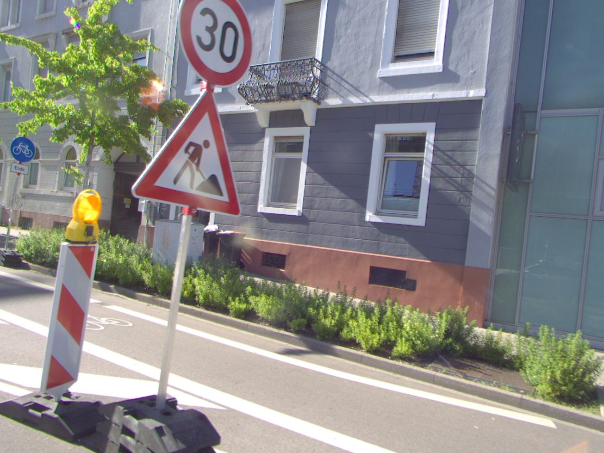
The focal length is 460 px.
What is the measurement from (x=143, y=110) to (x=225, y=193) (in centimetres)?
905

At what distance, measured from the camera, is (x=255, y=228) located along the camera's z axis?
43.1 feet

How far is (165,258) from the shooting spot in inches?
388

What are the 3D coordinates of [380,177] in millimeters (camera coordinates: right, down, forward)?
(1958, -1173, 11430)

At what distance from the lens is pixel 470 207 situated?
400 inches

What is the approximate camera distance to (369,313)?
24.0 ft

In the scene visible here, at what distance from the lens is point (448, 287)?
1024cm

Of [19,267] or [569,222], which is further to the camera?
[19,267]

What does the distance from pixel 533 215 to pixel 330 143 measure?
5117mm

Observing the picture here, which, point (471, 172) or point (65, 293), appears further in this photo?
point (471, 172)

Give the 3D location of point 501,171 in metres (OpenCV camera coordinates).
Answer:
(4.34, -1.14, 10.00)

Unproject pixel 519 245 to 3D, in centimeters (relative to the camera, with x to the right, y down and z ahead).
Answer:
(466, 40, 979)

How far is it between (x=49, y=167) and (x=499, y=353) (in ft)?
60.4

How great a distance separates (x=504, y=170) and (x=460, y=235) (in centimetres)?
164

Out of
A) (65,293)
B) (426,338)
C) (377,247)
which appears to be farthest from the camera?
(377,247)

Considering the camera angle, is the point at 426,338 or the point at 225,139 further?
the point at 426,338

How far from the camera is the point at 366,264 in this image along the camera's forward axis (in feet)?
37.0

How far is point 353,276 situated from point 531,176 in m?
4.52

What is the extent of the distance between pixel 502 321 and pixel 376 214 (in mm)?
3745

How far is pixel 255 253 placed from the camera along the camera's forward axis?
42.8 feet

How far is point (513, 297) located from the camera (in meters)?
9.79

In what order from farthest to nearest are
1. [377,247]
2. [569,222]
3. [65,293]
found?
[377,247]
[569,222]
[65,293]

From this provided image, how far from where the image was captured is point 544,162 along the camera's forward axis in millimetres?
9656
